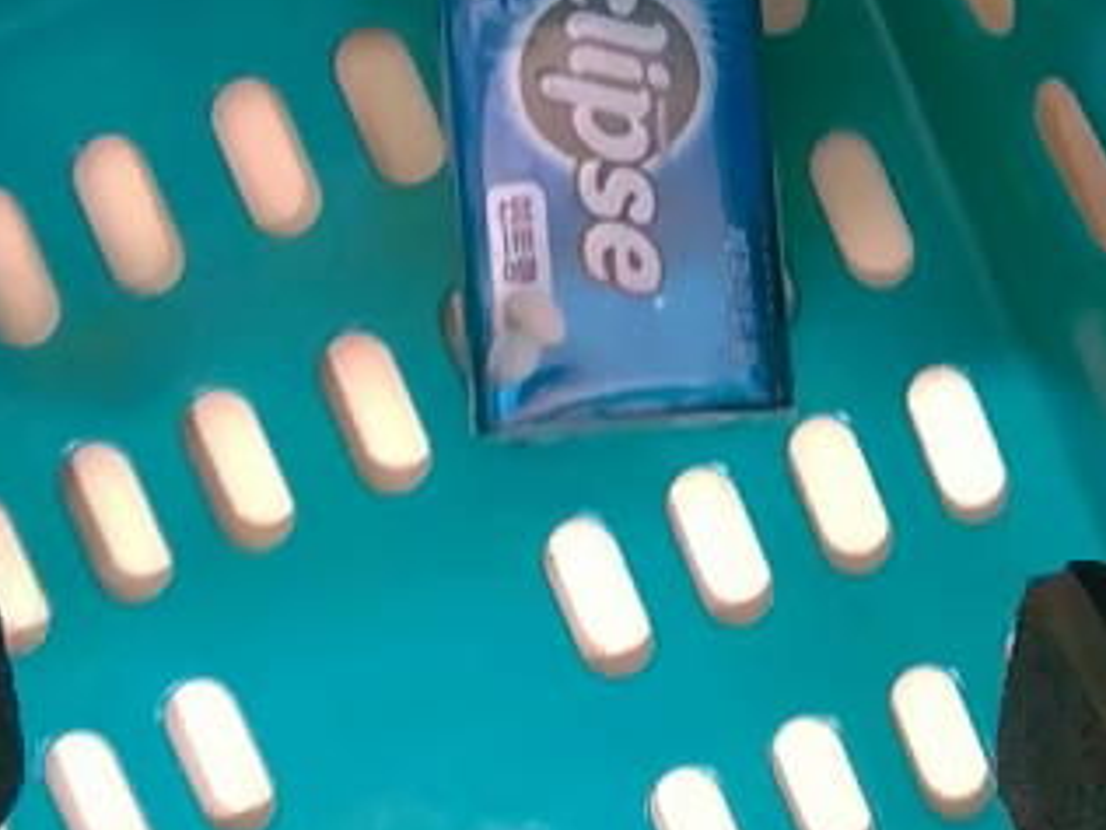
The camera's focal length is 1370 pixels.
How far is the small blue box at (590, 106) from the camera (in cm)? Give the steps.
True size ≈ 3.7 cm
Edges: (452, 117), (759, 93)
Apparent size = √((759 − 452)² + (117 − 93)²) = 308 px
Depth = focal length × true size ÷ apparent size = 1370 × 3.7 ÷ 308 = 16.5 cm
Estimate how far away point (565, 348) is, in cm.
16.4
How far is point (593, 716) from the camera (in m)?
0.190
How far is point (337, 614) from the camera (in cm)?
18.8
